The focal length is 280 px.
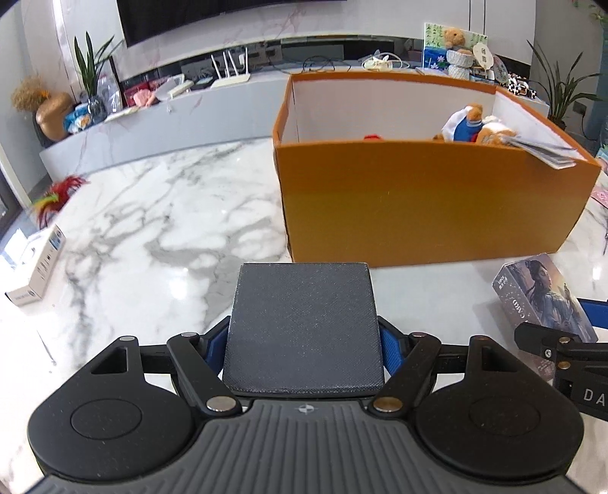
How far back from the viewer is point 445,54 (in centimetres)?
110.8

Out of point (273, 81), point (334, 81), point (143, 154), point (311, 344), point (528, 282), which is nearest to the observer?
point (311, 344)

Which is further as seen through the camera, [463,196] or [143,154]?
[143,154]

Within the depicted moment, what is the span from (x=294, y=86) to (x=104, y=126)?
160.9 cm

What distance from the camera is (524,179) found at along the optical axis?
0.16 m

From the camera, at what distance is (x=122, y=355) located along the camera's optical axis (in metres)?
0.08

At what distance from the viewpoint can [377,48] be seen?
1.21 meters

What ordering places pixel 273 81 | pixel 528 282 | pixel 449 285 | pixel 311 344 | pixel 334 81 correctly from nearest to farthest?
pixel 311 344 → pixel 528 282 → pixel 449 285 → pixel 334 81 → pixel 273 81

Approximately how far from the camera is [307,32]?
1.14 meters

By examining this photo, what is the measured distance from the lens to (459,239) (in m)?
0.21

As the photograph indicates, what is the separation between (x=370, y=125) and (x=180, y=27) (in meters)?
1.50

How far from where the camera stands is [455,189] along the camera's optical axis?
0.561 ft

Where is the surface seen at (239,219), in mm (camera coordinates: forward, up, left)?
(296, 37, 70)

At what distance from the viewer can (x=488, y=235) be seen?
203mm

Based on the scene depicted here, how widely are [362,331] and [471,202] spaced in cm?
13.3

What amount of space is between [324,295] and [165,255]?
208mm

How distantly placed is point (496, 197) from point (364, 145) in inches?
4.40

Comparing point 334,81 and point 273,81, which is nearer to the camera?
point 334,81

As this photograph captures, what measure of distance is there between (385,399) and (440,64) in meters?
1.69

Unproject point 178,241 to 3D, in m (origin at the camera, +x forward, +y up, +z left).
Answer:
(0.281, 0.013, 0.134)

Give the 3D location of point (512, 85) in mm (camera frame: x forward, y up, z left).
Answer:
(1042, 936, -1149)

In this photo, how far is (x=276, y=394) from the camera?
0.10 m

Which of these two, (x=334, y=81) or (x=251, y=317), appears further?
(x=334, y=81)
